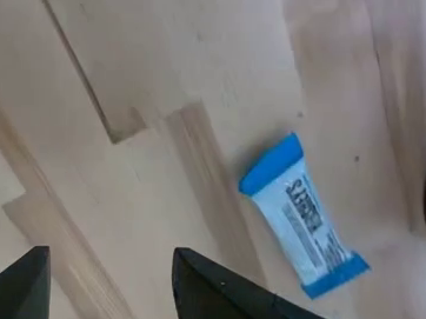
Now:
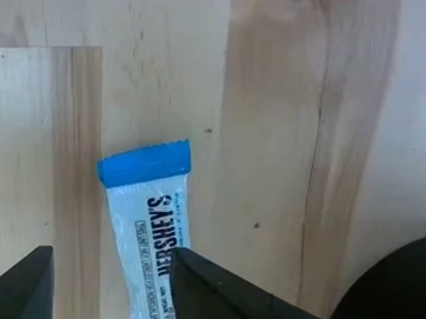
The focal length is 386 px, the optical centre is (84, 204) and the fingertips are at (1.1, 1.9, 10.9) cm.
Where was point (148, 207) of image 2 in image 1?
[288, 194]
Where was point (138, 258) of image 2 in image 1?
[292, 231]
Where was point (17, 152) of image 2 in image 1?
[166, 201]
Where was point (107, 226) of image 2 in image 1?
[259, 221]
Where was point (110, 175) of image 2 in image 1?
[249, 186]
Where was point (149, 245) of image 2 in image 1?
[298, 218]
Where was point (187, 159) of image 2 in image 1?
[299, 147]
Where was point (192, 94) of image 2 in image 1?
[279, 96]
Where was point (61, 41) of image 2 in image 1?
[170, 110]
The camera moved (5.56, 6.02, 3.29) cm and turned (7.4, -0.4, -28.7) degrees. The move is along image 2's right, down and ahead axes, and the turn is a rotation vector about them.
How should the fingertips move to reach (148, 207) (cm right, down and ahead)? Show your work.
Same point in image 1: (288, 194)
Lens distortion: small
With the camera's turn undone = (288, 194) rotated by (-7.4, 0.4, 28.7) degrees = (263, 345)
Parallax in y = 345 − 207 = 138 px
Pixels from centre = 345 − 204 = 141 px
Depth = (focal length × move down − pixels from centre × move ahead) ÷ parallax = (386 × 6.02 − 141 × 3.29) ÷ 138 = (2323.72 − 463.89) ÷ 138 = 1859.83 ÷ 138 = 13.5 cm
Right of the camera = (x − centre x) × depth ÷ focal length = (148 − 84) × 13.5 ÷ 386 = 2.2 cm
Down from the camera = (y − centre y) × depth ÷ focal length = (207 − 204) × 13.5 ÷ 386 = 0.1 cm
From the fingertips = (right, down, depth) − fingertips = (2.2, 0.1, 13.5) − (1.1, 1.9, 10.9) = (1.1, -1.8, 2.6) cm
Between the fingers? no
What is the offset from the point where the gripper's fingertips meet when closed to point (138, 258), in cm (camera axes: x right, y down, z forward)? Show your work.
Same point in image 1: (292, 231)
Lens distortion: small
With the camera's turn undone = (292, 231) rotated by (-7.4, 0.4, 28.7) degrees = (250, 382)
Parallax in y = 382 − 258 = 124 px
Pixels from centre = 382 − 204 = 178 px
Depth = (focal length × move down − pixels from centre × move ahead) ÷ parallax = (386 × 6.02 − 178 × 3.29) ÷ 124 = (2323.72 − 585.62) ÷ 124 = 1738.1 ÷ 124 = 14.0 cm
Right of the camera = (x − centre x) × depth ÷ focal length = (138 − 84) × 14.0 ÷ 386 = 2.0 cm
Down from the camera = (y − centre y) × depth ÷ focal length = (258 − 204) × 14.0 ÷ 386 = 2.0 cm
From the fingertips = (right, down, depth) − fingertips = (2.0, 2.0, 14.0) − (1.1, 1.9, 10.9) = (0.9, 0.1, 3.1) cm
Between the fingers? no
